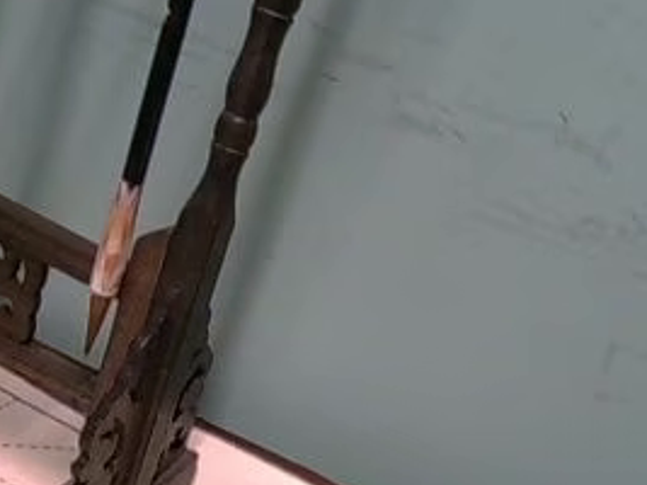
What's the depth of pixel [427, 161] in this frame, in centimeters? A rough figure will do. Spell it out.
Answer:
Forty centimetres
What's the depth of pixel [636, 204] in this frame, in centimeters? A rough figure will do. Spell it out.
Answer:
Thirty-eight centimetres
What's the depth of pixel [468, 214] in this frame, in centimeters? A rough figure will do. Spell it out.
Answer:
Forty centimetres
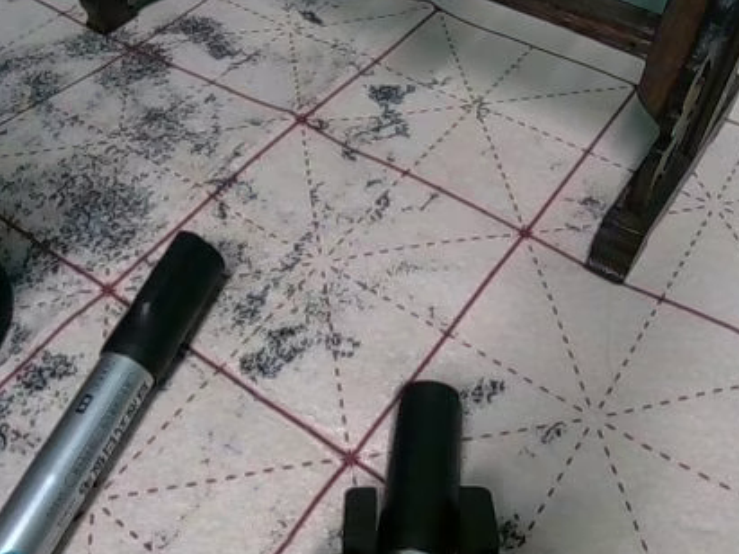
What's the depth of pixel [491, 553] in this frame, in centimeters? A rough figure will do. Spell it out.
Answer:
Fifteen centimetres
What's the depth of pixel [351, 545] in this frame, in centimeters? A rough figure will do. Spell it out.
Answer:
Fifteen centimetres
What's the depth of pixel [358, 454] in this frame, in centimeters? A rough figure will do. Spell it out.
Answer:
Twenty centimetres
